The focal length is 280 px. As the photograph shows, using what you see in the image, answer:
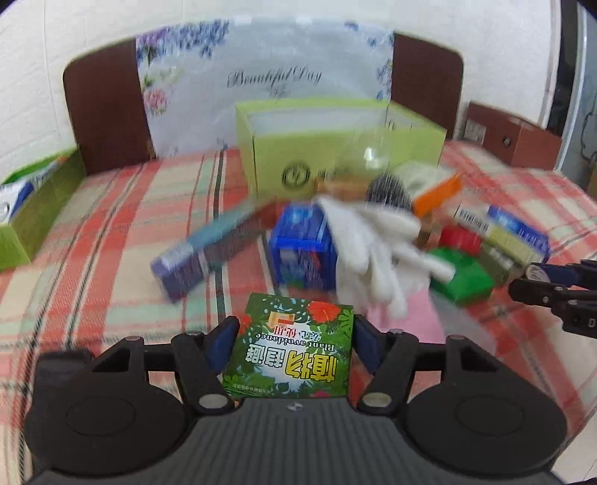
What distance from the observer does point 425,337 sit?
0.181 metres

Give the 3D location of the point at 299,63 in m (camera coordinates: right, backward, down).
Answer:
(0.009, -0.408, -0.333)

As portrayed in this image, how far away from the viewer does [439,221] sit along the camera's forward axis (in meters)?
0.307

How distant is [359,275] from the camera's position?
182 mm

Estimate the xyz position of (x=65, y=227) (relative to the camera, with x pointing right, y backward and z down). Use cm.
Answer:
(-33.4, -30.0, -3.6)

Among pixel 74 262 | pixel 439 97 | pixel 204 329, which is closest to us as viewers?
pixel 204 329

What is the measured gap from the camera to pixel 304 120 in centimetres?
41.2

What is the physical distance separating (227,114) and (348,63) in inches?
9.63

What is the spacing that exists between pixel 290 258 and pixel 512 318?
21.7 centimetres

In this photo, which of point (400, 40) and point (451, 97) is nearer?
point (400, 40)

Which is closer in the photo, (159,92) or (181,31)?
(181,31)

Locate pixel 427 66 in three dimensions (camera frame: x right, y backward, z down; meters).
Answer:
(0.283, -0.444, -0.395)

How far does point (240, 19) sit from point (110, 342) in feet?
1.604

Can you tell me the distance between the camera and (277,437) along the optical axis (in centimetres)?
4.9

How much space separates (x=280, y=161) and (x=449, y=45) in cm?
54.3

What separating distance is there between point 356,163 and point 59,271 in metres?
0.384

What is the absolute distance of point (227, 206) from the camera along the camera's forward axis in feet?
1.061

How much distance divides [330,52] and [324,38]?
0.030 meters

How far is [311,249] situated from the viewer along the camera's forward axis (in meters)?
0.199

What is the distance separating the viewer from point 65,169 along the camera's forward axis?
34.4 cm

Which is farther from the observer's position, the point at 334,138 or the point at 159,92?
the point at 159,92

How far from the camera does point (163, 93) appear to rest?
38.2 cm

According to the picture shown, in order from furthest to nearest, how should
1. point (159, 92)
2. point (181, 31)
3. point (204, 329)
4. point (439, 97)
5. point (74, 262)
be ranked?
1. point (439, 97)
2. point (159, 92)
3. point (181, 31)
4. point (74, 262)
5. point (204, 329)
